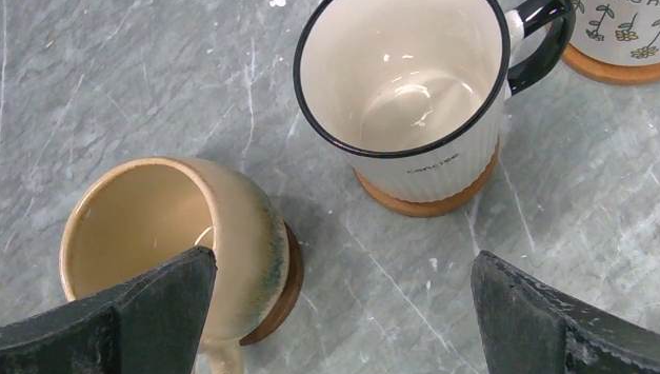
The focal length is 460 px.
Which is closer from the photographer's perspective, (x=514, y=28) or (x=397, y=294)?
(x=514, y=28)

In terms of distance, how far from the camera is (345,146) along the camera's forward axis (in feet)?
0.606

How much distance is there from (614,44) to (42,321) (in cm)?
26.8

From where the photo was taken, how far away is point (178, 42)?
1.188 feet

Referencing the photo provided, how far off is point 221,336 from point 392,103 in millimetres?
149

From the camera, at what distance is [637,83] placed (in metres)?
0.249

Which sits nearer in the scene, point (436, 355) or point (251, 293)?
point (251, 293)

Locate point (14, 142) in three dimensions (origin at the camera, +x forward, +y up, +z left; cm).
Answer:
(38.8, 3.6, 25.9)

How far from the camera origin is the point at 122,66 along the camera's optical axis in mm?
373

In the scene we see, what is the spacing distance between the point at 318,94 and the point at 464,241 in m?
0.121

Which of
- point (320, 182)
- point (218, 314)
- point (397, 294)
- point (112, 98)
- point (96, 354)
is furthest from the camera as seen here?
point (112, 98)

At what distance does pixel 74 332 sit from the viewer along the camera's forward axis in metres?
0.080

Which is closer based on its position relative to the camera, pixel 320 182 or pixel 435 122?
pixel 435 122

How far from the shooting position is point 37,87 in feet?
1.301

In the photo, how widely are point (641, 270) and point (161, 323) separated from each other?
234 millimetres

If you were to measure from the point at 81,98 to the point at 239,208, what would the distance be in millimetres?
240

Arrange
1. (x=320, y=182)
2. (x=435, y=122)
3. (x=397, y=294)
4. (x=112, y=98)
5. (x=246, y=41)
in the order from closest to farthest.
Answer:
(x=435, y=122), (x=397, y=294), (x=320, y=182), (x=246, y=41), (x=112, y=98)

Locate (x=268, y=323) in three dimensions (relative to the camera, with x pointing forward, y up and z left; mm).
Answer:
(272, -82, 36)

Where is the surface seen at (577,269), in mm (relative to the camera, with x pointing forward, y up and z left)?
(235, -44, -134)

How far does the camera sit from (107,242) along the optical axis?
0.782 ft

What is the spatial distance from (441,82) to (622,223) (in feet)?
0.408

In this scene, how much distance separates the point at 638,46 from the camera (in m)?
0.223

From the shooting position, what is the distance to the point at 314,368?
0.871 ft
